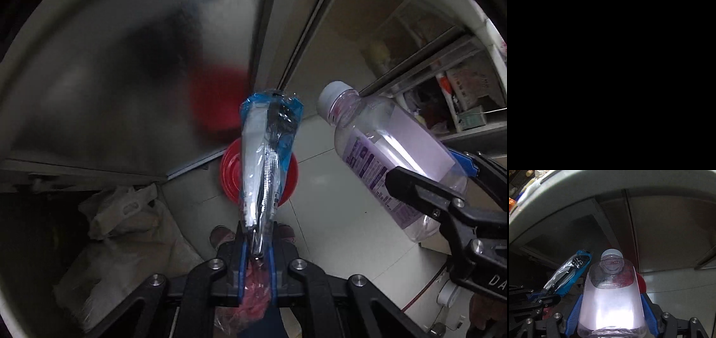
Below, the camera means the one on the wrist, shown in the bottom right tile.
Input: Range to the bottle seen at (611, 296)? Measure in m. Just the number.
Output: 0.092
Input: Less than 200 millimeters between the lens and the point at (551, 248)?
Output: no
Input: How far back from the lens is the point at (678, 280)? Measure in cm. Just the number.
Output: 62.5
